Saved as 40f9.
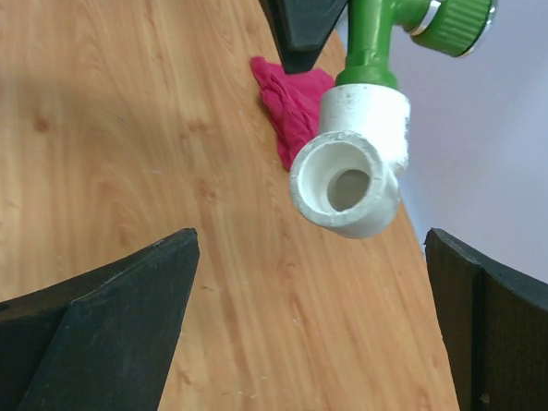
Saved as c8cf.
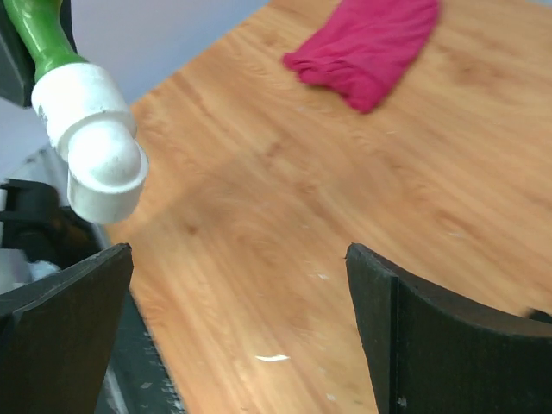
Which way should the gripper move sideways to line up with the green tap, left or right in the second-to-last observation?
right
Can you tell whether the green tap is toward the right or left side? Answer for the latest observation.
left
